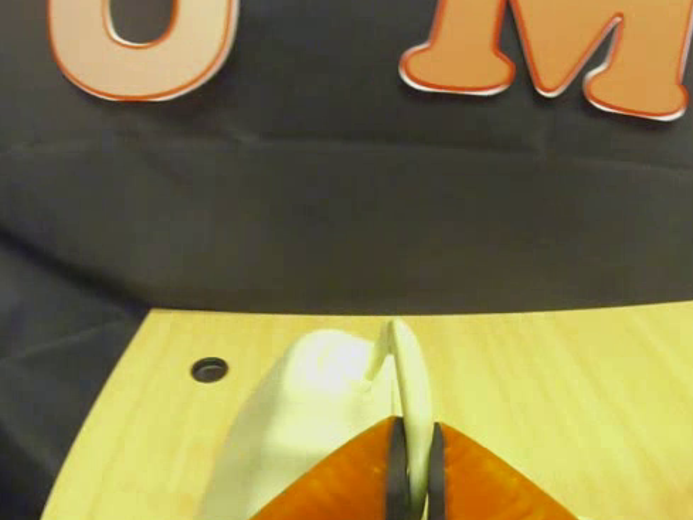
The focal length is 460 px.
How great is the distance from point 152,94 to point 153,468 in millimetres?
505

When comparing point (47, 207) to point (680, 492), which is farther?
point (47, 207)

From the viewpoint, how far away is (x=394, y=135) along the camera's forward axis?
1.659 feet

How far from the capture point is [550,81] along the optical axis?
43.8 centimetres

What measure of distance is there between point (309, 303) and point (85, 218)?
1.225 feet

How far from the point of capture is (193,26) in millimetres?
410

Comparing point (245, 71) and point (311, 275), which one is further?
point (311, 275)

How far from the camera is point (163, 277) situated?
2.170ft

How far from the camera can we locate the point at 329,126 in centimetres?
50.0

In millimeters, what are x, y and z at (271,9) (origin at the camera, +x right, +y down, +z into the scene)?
(-91, -297, 409)

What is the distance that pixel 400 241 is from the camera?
1.985 feet

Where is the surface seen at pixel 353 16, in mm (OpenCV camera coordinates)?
(-2, -289, 413)

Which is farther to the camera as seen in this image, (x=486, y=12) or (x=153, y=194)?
(x=153, y=194)

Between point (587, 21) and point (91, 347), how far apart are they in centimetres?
97.0

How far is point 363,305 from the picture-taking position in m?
0.69

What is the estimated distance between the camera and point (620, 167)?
1.669 feet

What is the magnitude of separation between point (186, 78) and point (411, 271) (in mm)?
416

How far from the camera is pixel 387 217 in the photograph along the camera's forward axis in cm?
58.2

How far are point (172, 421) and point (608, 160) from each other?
0.70 metres

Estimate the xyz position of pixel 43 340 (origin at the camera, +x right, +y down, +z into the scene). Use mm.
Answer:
(-592, 179, 721)

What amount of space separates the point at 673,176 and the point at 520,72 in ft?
0.99
